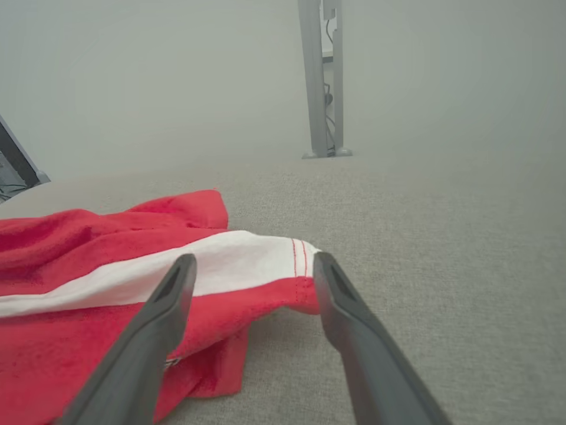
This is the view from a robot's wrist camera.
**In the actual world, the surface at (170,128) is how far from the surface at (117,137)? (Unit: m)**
~0.182 m.

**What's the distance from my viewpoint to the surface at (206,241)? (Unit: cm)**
~15.5 cm.

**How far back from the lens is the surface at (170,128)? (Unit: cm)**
~74.6 cm.

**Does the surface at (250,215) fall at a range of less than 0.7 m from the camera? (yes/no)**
Yes.

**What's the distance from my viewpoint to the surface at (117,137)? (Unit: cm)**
~79.3 cm.

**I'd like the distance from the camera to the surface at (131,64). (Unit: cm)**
~66.8 cm.

